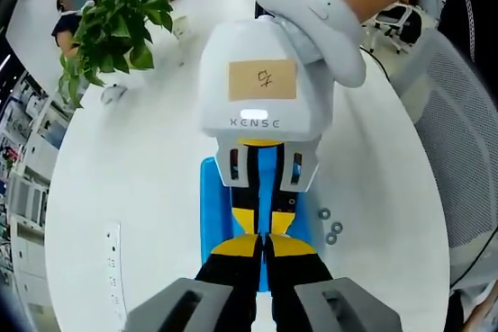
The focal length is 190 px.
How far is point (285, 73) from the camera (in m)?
0.066
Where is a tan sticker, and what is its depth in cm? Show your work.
Position in the image: (259, 78)
Edge pixels: (229, 81), (296, 78)
Apparent span = √((296 - 229)² + (81 - 78)²) = 67 px
Actual span ≈ 2.5 cm
Depth = focal length × actual span / apparent span = 190 × 2.5 / 67 = 7.1 cm
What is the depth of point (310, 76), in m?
0.071
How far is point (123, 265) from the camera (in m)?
0.231
